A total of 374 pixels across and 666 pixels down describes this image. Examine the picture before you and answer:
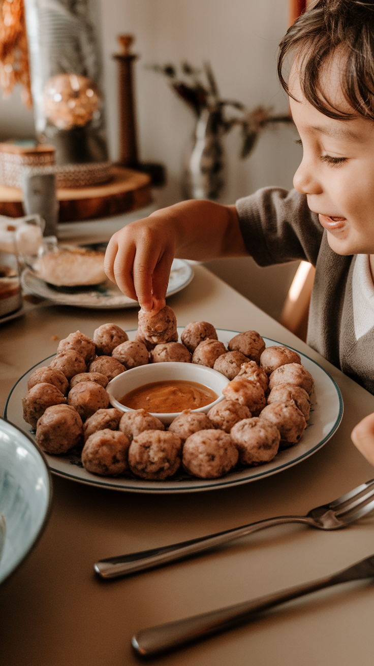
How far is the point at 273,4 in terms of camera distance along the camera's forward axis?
6.63 ft

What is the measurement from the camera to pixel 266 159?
7.32ft

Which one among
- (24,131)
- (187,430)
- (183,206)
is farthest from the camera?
(24,131)

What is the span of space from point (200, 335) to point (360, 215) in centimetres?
24

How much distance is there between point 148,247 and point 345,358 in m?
0.37

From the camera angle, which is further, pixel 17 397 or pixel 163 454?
pixel 17 397

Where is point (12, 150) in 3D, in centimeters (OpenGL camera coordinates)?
(-55, 58, -169)

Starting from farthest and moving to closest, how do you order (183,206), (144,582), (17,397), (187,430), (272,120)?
(272,120), (183,206), (17,397), (187,430), (144,582)

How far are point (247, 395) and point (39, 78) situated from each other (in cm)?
165

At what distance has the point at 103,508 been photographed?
1.57 feet

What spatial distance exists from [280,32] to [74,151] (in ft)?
3.02

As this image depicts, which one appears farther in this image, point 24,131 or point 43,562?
point 24,131

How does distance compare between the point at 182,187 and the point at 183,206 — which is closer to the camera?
the point at 183,206

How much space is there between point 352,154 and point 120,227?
3.24 ft

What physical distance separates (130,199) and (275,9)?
38.3 inches

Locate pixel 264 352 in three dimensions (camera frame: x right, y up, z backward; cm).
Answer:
(9, -2, -65)

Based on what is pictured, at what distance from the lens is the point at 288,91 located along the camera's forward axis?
645 millimetres

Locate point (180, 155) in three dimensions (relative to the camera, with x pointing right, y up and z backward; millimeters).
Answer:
(-32, 838, -2537)

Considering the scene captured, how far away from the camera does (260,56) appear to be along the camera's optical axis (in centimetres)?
212

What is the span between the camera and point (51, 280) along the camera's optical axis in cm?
101

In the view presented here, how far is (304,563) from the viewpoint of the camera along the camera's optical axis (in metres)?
0.42

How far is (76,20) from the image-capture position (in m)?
1.76

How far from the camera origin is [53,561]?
0.43 metres
